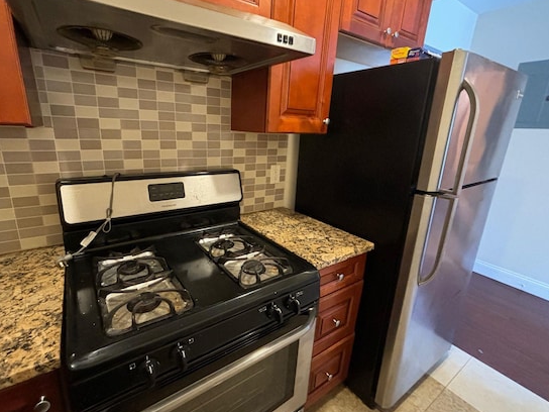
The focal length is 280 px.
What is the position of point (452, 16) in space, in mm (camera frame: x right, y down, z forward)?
(1521, -1629, 2474)

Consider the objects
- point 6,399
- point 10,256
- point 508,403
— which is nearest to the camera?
point 6,399

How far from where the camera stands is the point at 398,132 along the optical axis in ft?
3.88

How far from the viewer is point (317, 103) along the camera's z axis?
4.20ft

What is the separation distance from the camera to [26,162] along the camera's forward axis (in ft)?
3.07

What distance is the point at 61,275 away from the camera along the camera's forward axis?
0.88 m

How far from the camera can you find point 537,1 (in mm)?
2418

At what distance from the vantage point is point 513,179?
8.92ft

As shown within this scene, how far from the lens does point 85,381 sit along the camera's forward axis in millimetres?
570

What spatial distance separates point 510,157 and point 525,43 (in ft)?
3.16

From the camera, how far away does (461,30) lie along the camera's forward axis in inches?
104

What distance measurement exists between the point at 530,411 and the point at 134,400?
6.62ft

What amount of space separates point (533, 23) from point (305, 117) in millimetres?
2606

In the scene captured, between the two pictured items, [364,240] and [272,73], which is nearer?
[272,73]

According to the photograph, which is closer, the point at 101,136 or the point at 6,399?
the point at 6,399

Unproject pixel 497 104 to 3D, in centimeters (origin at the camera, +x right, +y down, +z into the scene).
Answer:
(93, -43, 123)

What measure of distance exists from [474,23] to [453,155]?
2.54m

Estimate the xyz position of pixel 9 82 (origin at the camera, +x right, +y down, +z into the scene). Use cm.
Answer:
(-67, -31, 65)

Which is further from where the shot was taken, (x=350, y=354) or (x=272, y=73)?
(x=350, y=354)

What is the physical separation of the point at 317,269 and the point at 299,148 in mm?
852

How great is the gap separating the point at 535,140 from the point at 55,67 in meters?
3.43

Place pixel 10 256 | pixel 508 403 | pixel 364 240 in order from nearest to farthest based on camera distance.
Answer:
pixel 10 256 → pixel 364 240 → pixel 508 403

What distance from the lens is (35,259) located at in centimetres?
96
